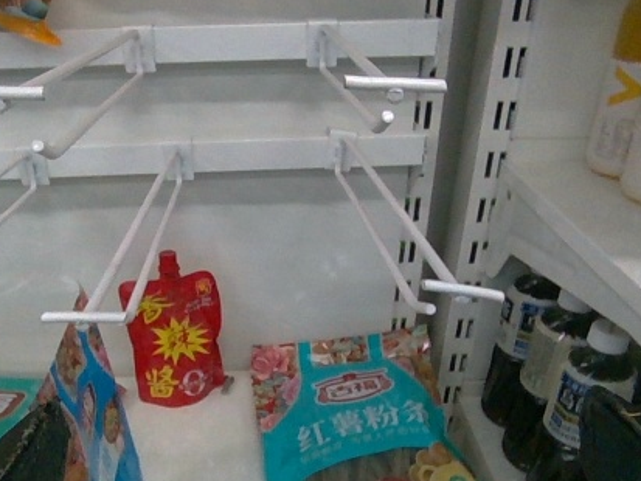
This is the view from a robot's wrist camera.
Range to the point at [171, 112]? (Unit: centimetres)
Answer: It's 56.2cm away.
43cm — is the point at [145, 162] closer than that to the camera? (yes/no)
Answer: no
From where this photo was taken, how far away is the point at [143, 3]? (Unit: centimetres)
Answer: I'd say 51.8cm.
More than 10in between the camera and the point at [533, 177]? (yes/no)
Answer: yes
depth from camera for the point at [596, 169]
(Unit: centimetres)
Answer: Roughly 60.9cm from the viewpoint.
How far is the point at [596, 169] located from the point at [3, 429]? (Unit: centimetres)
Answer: 58.6cm or so.
